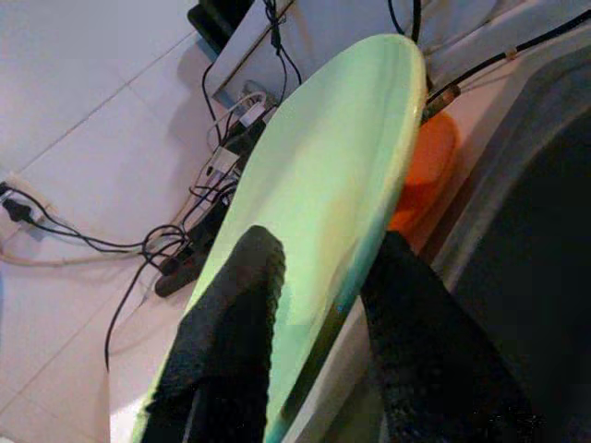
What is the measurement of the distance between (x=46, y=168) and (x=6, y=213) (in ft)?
0.340

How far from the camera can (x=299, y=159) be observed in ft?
0.696

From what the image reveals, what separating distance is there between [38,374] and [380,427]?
0.753 meters

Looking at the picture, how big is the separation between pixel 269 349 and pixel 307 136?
161 millimetres

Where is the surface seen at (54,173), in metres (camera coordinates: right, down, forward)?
(-0.455, -0.084, 0.696)

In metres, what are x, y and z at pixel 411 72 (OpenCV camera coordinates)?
(0.028, -0.034, 0.087)

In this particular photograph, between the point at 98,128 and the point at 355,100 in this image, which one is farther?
the point at 98,128

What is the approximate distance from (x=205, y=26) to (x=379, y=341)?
0.798 meters

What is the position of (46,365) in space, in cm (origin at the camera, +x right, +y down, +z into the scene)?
(-46.7, 27.8, 69.4)

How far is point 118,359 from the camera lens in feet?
1.979

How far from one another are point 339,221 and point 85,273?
0.713 meters

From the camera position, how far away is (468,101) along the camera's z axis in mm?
363

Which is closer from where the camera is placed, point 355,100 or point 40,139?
point 355,100

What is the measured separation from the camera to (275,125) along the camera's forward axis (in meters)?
0.253

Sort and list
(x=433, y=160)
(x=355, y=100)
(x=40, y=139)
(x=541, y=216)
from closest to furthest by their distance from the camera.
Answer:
(x=355, y=100), (x=541, y=216), (x=433, y=160), (x=40, y=139)

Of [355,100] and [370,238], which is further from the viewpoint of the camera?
[355,100]

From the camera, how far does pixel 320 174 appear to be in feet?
0.602

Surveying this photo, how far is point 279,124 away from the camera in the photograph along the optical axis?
249 millimetres

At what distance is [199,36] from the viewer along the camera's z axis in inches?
32.13

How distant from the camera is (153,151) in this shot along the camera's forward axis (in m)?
0.773

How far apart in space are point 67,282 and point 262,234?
0.752 metres

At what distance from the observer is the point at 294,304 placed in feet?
0.506

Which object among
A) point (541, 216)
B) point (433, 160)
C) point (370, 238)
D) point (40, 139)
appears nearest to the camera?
point (370, 238)
